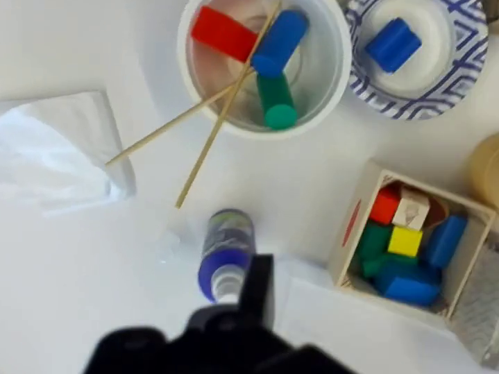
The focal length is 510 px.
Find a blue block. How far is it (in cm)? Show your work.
Pixel: (392, 44)
Endpoints: (376, 62), (410, 28)
Size in the image = √((410 - 376)² + (62 - 28)²) = 48 px
True size ≈ 4.5 cm
Depth = focal length · true size / size in the image = 510 · 4.5 / 48 = 47.8 cm
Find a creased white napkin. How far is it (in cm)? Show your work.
Pixel: (50, 149)
Endpoints: (48, 98), (61, 213)
Size in the image = √((61 - 48)² + (213 - 98)²) = 116 px
True size ≈ 11.8 cm
Depth = focal length · true size / size in the image = 510 · 11.8 / 116 = 51.9 cm
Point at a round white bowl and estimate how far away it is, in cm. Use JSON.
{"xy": [325, 62], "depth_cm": 49.0}
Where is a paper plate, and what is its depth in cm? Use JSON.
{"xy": [464, 62], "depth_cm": 52.0}
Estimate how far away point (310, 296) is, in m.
0.569
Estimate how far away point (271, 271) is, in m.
0.145
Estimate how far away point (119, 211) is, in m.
0.527
